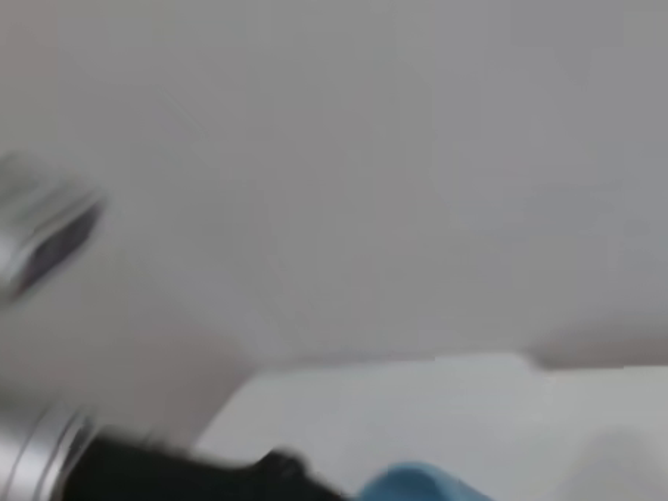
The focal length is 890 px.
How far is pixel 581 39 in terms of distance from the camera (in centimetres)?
41.9

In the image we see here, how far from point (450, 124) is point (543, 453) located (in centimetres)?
20.9

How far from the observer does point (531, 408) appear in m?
0.589

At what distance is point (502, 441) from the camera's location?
0.585 metres

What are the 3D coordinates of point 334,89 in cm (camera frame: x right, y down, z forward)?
(0.0, -9.6, 52.4)

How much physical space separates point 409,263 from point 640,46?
0.243 meters

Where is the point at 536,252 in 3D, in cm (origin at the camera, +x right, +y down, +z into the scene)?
(12.2, 0.1, 54.0)

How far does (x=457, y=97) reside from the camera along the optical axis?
1.581 ft

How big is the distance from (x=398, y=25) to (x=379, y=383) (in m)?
0.366

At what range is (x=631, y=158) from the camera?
45.6cm

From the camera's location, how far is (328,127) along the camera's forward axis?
0.550 meters

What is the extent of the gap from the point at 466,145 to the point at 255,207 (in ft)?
0.655

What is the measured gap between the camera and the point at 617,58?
41.8cm

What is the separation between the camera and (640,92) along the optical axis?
0.425 meters

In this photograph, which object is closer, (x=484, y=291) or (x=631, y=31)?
(x=631, y=31)

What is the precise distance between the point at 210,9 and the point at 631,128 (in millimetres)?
251

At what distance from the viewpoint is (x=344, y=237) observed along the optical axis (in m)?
0.623

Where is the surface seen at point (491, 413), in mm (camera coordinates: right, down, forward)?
(108, 112, 618)

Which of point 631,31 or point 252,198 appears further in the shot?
point 252,198

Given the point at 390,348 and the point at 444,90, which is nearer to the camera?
the point at 444,90

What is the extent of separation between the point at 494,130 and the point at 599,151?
0.057 meters
